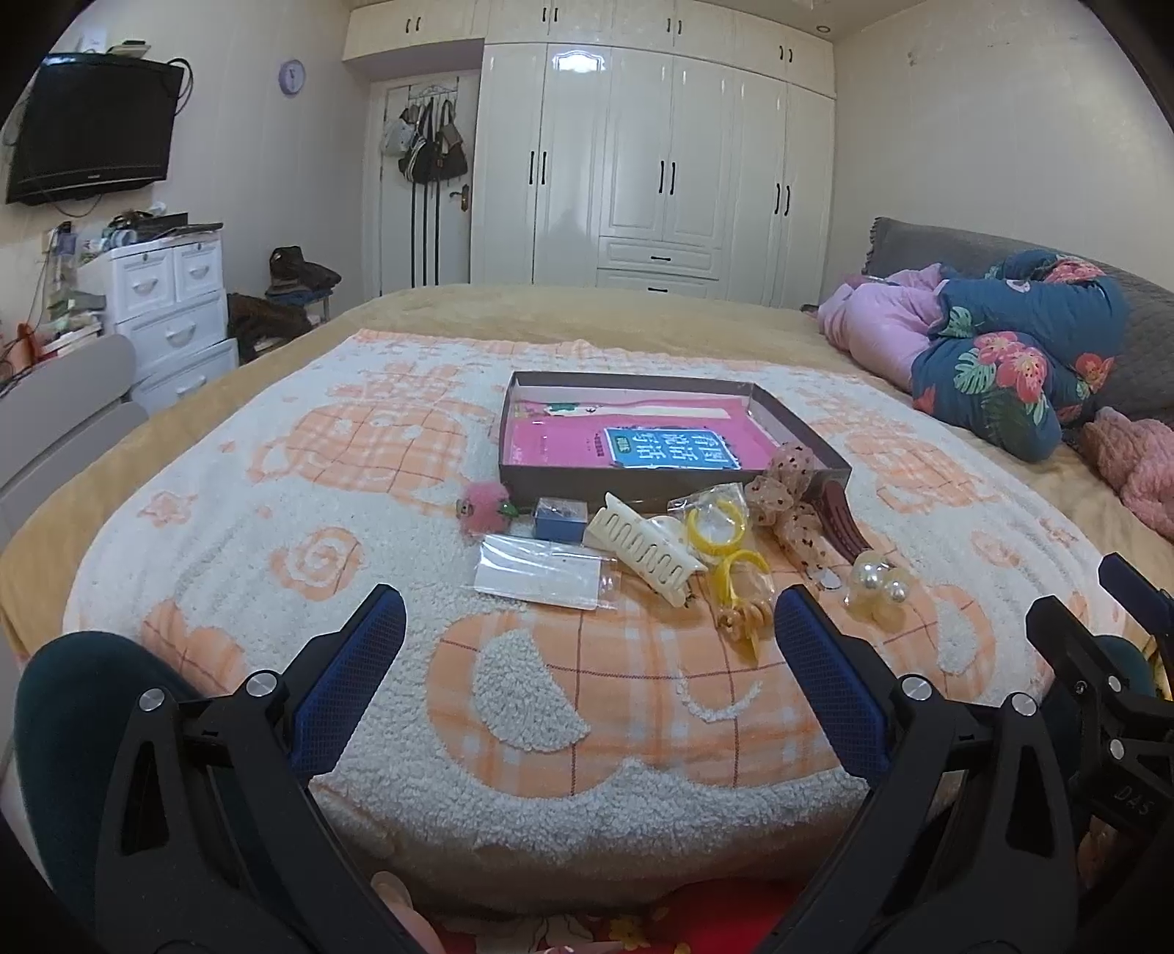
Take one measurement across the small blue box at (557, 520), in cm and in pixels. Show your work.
Real size: about 3.2 cm
Edge pixels: (533, 517), (586, 524)
Size in the image = sqrt((586 - 533)^2 + (524 - 517)^2) = 53 px
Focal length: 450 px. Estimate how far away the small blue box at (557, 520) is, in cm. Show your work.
Distance = focal length * real size / size in the image = 450 * 3.2 / 53 = 27.2 cm
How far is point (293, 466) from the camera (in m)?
0.348
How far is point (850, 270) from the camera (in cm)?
235.4
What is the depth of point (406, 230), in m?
2.848
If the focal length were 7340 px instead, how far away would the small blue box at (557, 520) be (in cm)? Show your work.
Distance = focal length * real size / size in the image = 7340 * 3.2 / 53 = 443.2 cm
